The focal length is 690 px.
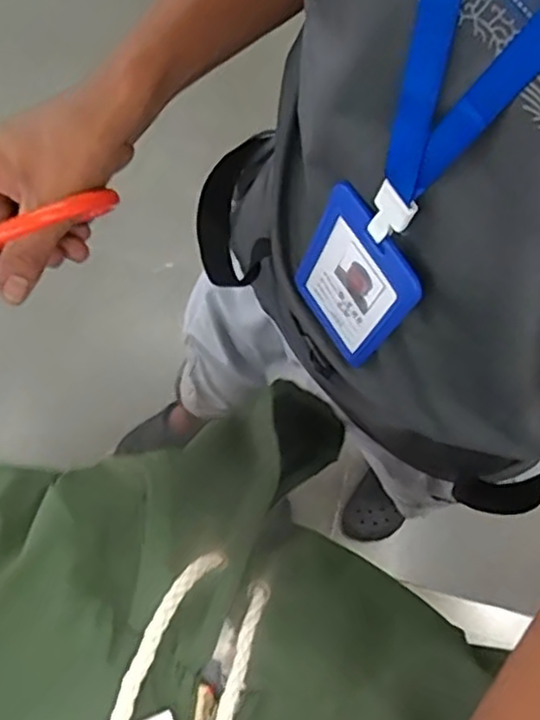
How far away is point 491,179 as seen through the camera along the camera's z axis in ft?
0.806

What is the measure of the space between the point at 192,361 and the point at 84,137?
436 millimetres

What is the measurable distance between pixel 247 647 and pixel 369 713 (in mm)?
60

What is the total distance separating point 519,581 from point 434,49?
1208mm

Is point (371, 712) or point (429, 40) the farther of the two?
point (371, 712)

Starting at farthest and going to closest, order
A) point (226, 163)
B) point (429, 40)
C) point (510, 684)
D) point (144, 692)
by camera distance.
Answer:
point (226, 163) > point (144, 692) > point (510, 684) > point (429, 40)

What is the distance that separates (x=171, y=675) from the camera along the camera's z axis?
0.298 m

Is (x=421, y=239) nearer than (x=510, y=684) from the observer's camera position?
No

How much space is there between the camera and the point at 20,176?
372mm

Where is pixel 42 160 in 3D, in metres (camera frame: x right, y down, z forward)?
(-0.121, -0.106, 0.370)

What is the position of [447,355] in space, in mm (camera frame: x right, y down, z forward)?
(91, -2, 353)

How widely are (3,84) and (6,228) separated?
175.2 cm

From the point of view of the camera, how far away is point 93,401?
1.389 m

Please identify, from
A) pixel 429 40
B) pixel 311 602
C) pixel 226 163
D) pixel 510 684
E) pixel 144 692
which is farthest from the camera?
pixel 226 163

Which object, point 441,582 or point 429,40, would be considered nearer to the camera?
point 429,40

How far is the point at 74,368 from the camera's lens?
4.514 ft

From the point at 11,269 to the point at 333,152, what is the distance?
0.616ft

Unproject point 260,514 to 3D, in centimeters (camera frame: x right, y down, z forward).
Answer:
(-0.6, 8.7, 38.3)

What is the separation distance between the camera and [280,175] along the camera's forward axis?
0.424 m

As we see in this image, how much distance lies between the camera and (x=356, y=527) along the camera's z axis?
1.224 meters

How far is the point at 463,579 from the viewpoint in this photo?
1306 mm

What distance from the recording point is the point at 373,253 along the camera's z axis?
1.102ft

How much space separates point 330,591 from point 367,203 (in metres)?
0.199
